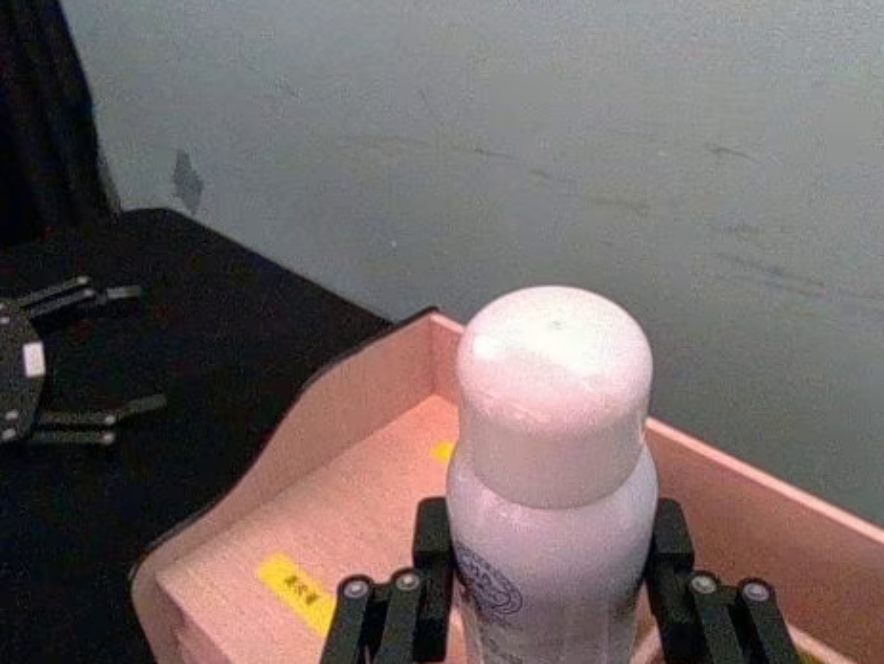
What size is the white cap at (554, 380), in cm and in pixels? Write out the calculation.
Physical span ≈ 3.8 cm
Edge pixels: (554, 287), (554, 508)
Span in pixels = 508 - 287 = 221 px
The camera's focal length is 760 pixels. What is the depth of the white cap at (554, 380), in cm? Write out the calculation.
Distance = focal length × physical span / span in pixels = 760 × 3.8 / 221 = 13.1 cm
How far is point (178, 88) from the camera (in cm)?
75.0
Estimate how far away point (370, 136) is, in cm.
58.6
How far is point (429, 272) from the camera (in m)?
0.604
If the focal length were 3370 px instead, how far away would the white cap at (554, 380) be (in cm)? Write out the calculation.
Distance = focal length × physical span / span in pixels = 3370 × 3.8 / 221 = 57.9 cm
